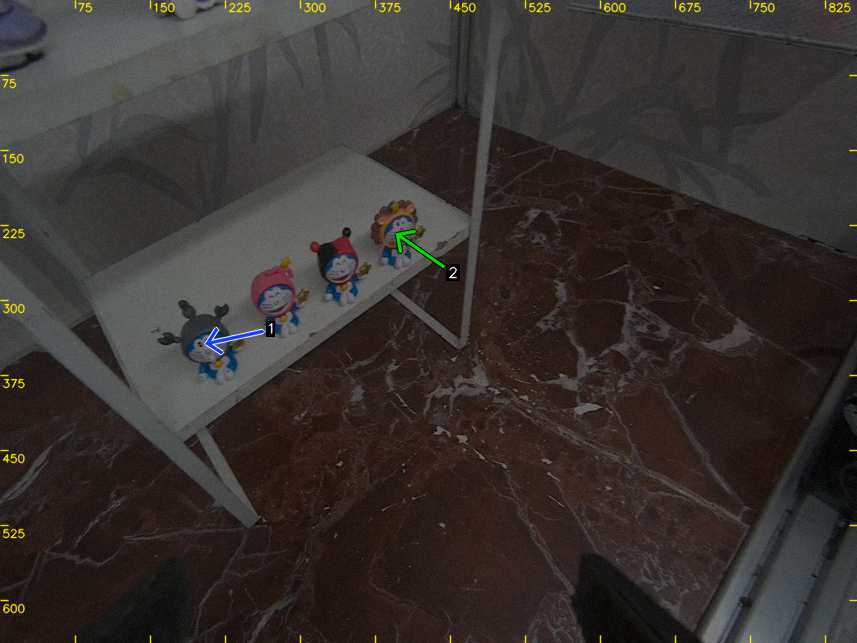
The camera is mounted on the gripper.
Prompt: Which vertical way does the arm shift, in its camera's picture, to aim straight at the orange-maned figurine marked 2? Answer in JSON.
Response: {"answer": "up"}

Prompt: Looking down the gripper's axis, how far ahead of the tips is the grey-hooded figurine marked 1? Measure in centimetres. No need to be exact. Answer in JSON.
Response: {"answer_cm": 16}

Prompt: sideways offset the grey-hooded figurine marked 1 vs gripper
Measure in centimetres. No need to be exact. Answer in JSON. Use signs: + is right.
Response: {"right_cm": -10}

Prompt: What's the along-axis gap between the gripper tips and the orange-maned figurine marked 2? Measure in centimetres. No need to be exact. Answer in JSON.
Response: {"answer_cm": 24}

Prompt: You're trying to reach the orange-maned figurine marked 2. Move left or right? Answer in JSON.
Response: {"answer": "right"}

